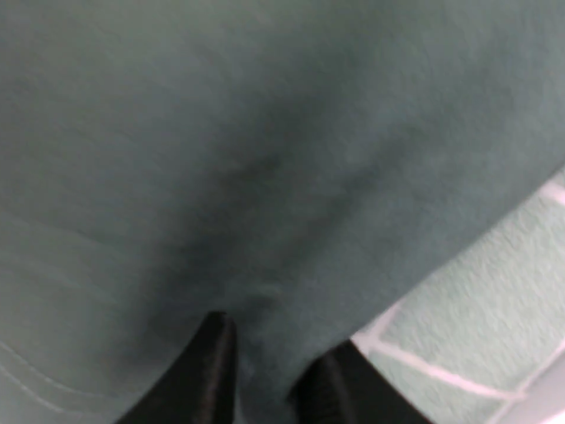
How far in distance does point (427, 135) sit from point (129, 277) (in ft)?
0.250

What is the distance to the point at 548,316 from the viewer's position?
0.131 meters

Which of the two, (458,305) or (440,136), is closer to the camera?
(440,136)

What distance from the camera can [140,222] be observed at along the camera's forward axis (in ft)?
0.407

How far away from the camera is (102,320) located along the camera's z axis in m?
0.133

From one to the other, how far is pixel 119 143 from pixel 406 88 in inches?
2.45

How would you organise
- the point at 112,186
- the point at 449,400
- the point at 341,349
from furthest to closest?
the point at 449,400 → the point at 112,186 → the point at 341,349

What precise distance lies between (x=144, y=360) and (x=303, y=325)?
5.1cm

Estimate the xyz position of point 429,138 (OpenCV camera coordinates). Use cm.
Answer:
(3.0, -1.5, 11.0)

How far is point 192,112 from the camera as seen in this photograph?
11.4 centimetres

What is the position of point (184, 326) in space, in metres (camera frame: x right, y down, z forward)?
(-0.024, 0.028, 0.129)

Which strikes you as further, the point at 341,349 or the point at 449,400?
the point at 449,400

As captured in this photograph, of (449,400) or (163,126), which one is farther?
(449,400)

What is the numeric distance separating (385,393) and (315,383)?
0.015 m

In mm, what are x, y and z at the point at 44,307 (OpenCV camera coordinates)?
(-62, 25, 135)

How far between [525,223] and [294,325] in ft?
0.192

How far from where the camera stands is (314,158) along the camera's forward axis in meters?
0.115

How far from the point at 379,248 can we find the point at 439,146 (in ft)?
0.079

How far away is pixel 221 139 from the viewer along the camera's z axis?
117 mm

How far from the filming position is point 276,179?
119 millimetres

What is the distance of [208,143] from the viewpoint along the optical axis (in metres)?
0.118

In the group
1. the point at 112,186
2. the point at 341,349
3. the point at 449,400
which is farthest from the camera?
the point at 449,400

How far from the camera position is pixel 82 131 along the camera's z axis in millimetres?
115
